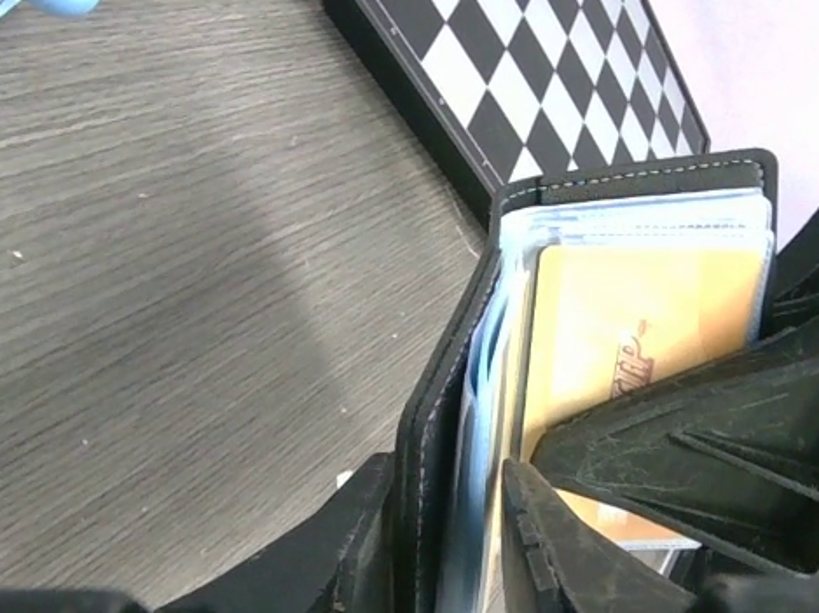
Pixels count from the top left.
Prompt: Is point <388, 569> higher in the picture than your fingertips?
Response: No.

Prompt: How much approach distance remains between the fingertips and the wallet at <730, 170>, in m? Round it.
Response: Approx. 0.07 m.

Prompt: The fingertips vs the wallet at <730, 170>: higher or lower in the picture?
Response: Lower.

